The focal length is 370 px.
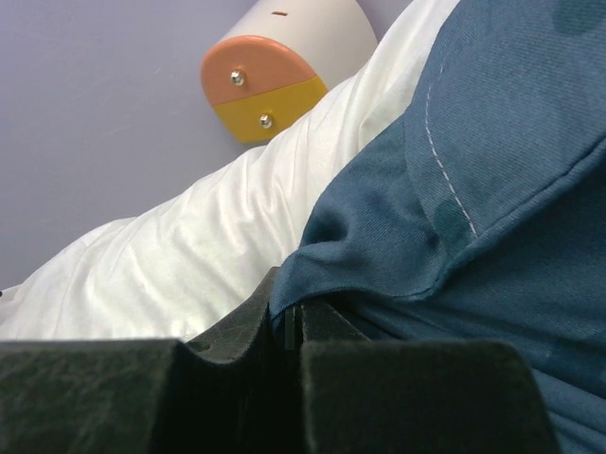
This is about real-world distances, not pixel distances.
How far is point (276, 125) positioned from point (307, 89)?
94 mm

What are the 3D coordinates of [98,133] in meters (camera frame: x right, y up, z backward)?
(-0.329, 0.152, -0.591)

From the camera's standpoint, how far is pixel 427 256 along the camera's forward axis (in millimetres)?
112

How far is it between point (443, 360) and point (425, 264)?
0.082m

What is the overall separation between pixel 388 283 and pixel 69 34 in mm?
630

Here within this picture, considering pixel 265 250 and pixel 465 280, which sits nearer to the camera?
pixel 465 280

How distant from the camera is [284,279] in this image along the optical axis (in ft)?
0.367

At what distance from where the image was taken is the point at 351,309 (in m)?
0.124

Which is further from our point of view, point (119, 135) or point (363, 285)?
point (119, 135)

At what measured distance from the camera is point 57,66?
535 millimetres

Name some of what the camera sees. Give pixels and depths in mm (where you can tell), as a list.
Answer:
- wrinkled pillow [218,255]: 187 mm
- pillowcase [492,189]

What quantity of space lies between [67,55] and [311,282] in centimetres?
61.2

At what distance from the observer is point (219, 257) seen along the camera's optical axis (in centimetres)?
18.6

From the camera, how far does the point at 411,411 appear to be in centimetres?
3.0

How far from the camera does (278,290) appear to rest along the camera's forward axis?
108 millimetres

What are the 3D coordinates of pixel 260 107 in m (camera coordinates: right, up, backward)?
(-0.064, 0.176, -0.541)

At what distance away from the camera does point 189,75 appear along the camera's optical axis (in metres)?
0.641

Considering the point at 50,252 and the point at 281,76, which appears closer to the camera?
the point at 281,76
